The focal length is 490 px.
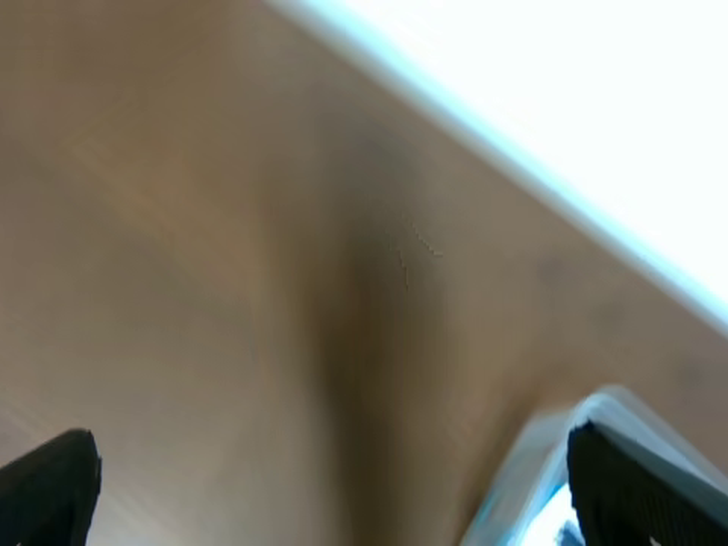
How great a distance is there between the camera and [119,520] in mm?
356

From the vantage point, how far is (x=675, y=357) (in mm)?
581

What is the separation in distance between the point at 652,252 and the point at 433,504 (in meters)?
0.378

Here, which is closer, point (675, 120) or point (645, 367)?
point (675, 120)

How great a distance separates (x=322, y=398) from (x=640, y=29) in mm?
410

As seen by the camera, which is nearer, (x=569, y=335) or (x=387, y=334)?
(x=387, y=334)

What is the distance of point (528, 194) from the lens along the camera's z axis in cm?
60.9

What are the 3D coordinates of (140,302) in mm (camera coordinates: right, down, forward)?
(-196, 26, 424)

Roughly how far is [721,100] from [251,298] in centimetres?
43.9

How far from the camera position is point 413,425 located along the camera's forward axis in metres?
0.454

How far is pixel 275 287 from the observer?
0.466 meters

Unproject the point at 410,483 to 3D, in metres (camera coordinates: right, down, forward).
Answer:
(0.041, 0.184, 0.432)

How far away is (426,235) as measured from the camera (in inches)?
21.38

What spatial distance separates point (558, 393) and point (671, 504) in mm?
481

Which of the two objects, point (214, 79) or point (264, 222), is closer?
point (264, 222)

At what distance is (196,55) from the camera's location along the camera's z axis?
0.550 meters

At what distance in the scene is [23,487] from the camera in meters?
0.071

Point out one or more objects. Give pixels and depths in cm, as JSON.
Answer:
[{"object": "container", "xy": [551, 457], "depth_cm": 38.4}]
